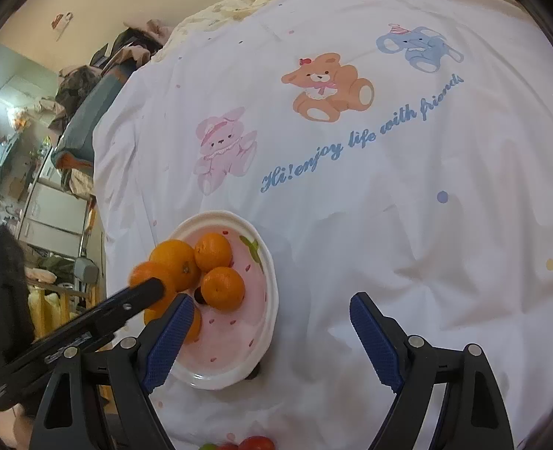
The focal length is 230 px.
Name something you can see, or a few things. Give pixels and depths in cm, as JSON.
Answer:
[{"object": "white cartoon bedsheet", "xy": [392, 229], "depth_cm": 17.0}, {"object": "held mandarin", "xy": [222, 287], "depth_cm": 20.3}]

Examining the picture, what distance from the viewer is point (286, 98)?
0.268 metres

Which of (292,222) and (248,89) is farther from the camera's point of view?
(248,89)

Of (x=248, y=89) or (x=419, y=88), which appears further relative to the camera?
(x=248, y=89)

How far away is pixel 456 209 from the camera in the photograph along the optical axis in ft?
0.464

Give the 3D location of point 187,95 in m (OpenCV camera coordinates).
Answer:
(-0.178, -0.264, 0.383)

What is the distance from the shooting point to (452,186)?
0.481ft

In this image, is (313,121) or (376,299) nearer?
(376,299)

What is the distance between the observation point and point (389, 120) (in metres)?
0.197

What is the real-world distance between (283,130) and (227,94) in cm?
16.9

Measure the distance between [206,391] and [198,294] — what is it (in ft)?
0.383

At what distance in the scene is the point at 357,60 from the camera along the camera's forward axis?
23.4 centimetres

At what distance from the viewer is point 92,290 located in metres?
1.083

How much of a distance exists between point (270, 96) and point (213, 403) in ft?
1.297

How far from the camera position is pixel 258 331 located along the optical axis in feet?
0.634

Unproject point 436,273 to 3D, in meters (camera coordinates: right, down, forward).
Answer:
(0.125, 0.036, 0.143)

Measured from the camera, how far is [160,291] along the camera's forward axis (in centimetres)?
15.5

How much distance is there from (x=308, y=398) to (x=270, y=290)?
0.103 m
